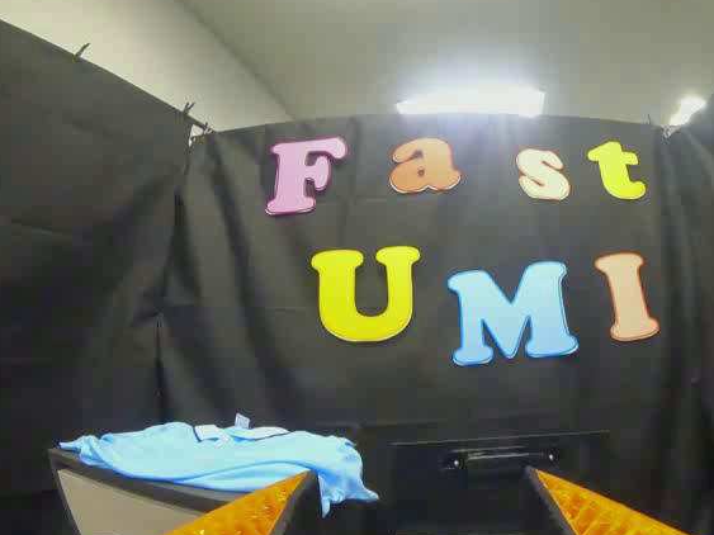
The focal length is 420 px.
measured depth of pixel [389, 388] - 111.8 cm.
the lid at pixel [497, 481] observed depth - 53.3 cm.
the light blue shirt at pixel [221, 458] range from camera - 43.0 cm.
